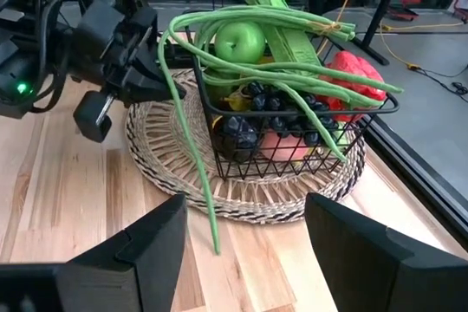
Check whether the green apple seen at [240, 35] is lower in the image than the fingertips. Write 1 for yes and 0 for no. 0
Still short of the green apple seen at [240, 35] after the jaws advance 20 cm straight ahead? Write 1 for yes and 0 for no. 1
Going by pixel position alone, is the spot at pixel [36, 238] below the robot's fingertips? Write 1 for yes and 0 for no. 1
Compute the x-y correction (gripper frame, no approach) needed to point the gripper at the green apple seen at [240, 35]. right: 1.2 cm and up: 7.5 cm
